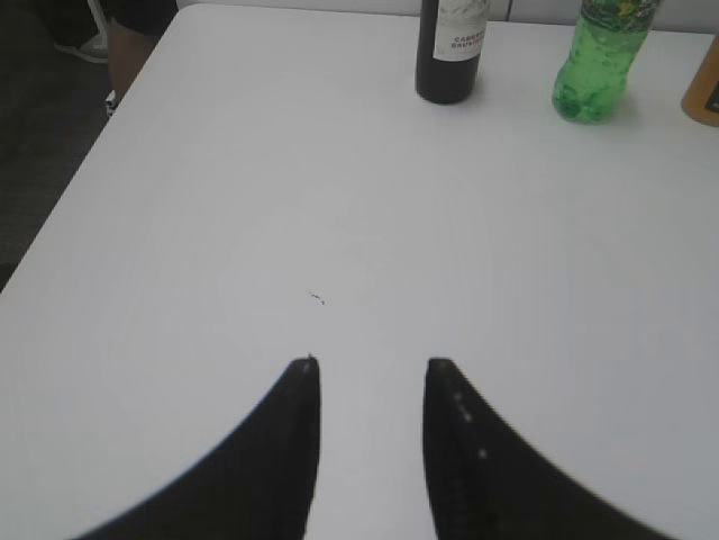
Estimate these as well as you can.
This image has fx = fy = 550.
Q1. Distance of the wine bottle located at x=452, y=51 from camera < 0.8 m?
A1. Yes.

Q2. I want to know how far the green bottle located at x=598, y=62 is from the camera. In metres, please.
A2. 0.459

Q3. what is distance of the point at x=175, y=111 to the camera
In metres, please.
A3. 0.487

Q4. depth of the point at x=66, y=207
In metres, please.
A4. 0.411

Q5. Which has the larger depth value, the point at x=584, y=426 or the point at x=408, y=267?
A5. point at x=408, y=267

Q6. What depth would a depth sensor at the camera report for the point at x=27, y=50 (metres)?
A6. 1.857

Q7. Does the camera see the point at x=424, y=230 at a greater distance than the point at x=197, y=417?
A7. Yes.

